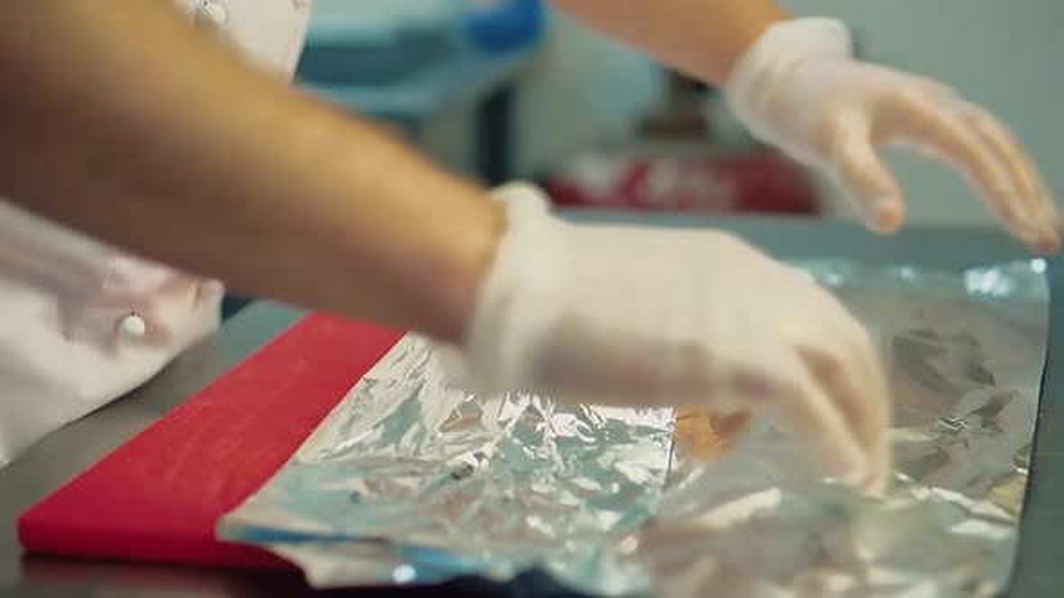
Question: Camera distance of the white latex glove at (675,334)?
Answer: 803 mm

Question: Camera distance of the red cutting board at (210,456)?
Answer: 984 mm

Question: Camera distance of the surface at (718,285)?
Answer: 823 mm

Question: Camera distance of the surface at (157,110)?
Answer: 771 mm

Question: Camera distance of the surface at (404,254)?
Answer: 781 mm

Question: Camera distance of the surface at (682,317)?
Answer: 807 mm

